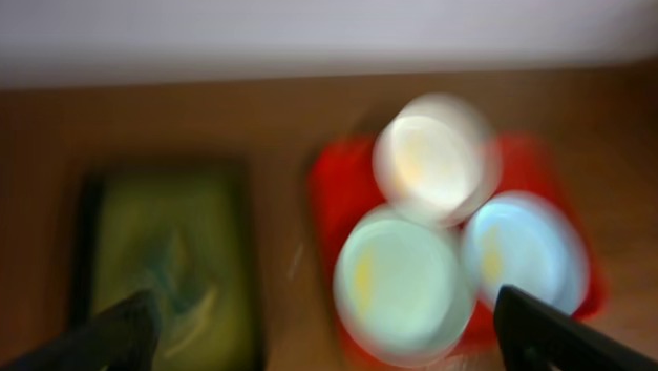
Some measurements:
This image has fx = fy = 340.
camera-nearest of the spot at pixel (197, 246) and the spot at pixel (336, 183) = The spot at pixel (197, 246).
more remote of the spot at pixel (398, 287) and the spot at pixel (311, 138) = The spot at pixel (311, 138).
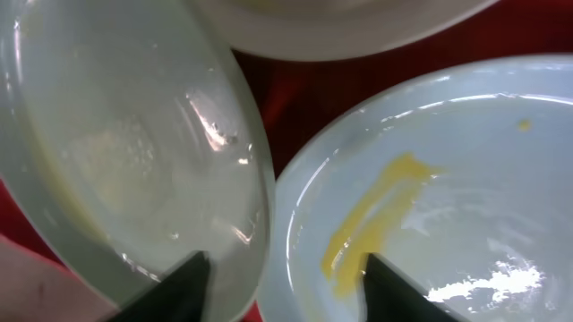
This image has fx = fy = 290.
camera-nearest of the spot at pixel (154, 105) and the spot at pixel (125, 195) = The spot at pixel (154, 105).
